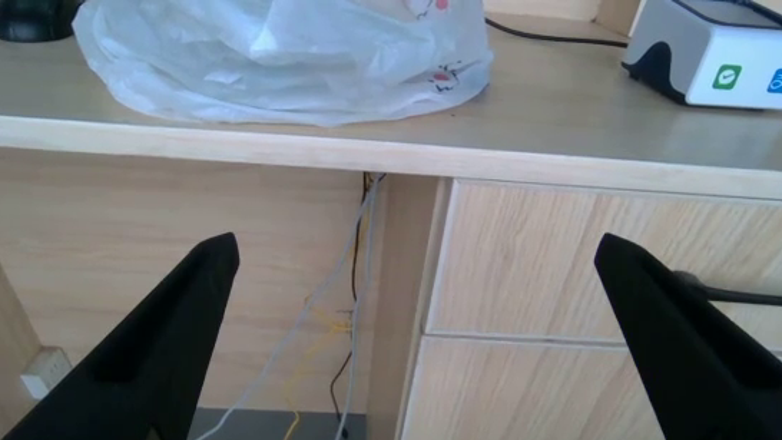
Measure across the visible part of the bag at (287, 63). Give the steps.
True span ≈ 24.9 cm
Edge pixels: (89, 63), (489, 63)
Span in pixels = 489 - 89 = 400 px
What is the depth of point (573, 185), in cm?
28.4
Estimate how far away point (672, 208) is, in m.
0.293
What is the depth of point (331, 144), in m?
0.276
